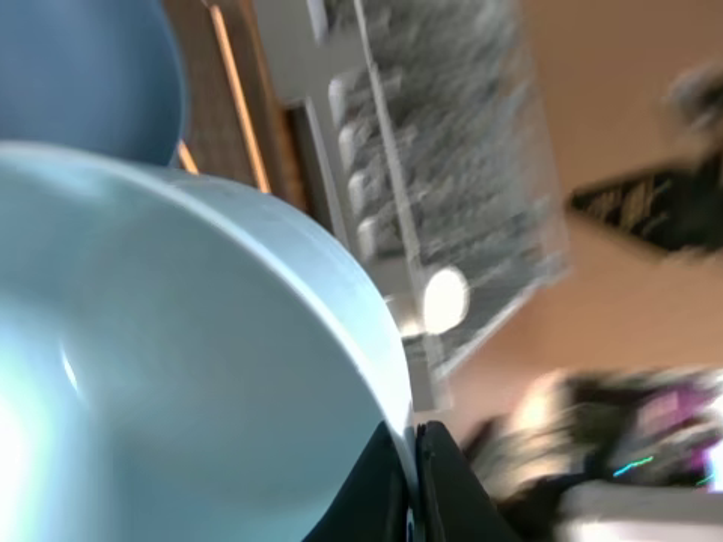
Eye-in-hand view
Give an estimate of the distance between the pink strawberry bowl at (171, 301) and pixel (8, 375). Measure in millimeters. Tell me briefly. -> This photo doesn't show any pink strawberry bowl.
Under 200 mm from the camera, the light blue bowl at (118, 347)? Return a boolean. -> True
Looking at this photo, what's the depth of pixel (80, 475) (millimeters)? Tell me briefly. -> From the lens, pixel (80, 475) is about 142 mm away.
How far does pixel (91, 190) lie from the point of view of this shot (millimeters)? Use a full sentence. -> Relative to the camera, pixel (91, 190) sits at a depth of 117 mm.
